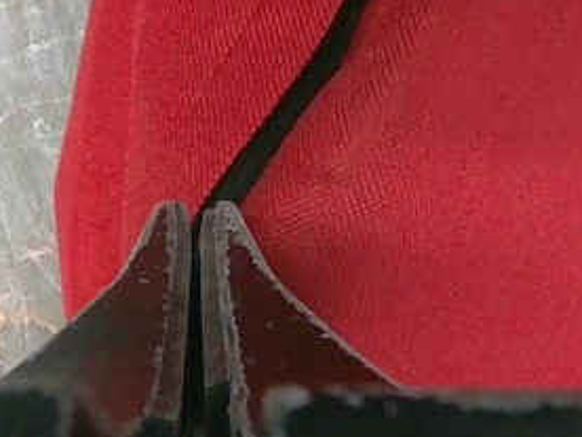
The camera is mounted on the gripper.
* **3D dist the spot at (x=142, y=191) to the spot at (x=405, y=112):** 5.6 cm
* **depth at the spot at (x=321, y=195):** 18.0 cm
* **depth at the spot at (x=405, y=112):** 18.6 cm
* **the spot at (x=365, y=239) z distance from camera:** 18.3 cm
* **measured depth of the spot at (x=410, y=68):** 18.7 cm
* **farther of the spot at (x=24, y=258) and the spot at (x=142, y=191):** the spot at (x=24, y=258)
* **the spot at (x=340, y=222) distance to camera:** 18.1 cm
